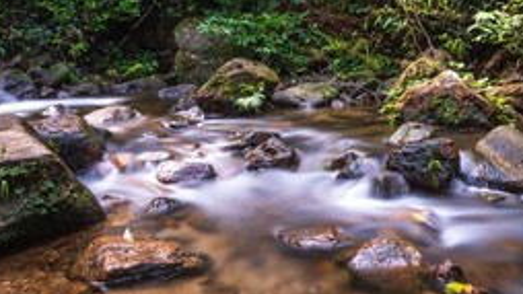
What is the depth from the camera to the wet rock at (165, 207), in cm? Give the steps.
Opposite edges: (143, 212), (186, 205)
Real size across the view ≈ 34.7 cm
Apparent size = √((186 − 143)² + (212 − 205)²) = 44 px
Focal length ≈ 430 px
Depth = focal length × real size / apparent size = 430 × 34.7 / 44 = 339.1 cm
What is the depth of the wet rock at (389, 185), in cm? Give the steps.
Opposite edges: (371, 185), (408, 185)
Real size across the view ≈ 30.7 cm
Apparent size = 408 − 371 = 37 px
Depth = focal length × real size / apparent size = 430 × 30.7 / 37 = 356.8 cm
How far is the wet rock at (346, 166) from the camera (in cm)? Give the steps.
Opposite edges: (327, 167), (365, 167)
Real size across the view ≈ 35.5 cm
Apparent size = 365 − 327 = 38 px
Depth = focal length × real size / apparent size = 430 × 35.5 / 38 = 401.7 cm
